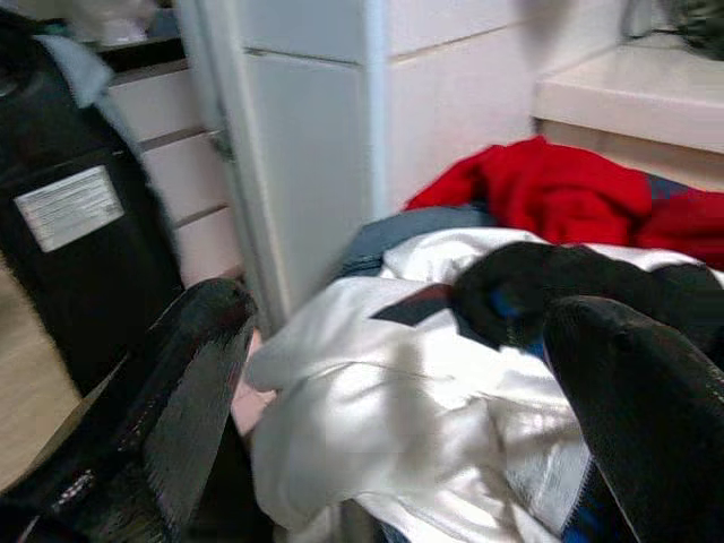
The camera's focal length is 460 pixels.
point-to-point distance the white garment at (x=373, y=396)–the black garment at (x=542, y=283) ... 0.09 m.
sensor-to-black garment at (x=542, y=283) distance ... 0.20 m.
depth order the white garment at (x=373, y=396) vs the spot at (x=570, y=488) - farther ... The white garment at (x=373, y=396).
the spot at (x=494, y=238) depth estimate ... 0.25 m.
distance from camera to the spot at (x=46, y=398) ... 0.39 m.
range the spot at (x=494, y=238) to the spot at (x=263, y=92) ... 0.20 m.
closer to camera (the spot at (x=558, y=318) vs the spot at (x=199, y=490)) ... The spot at (x=199, y=490).
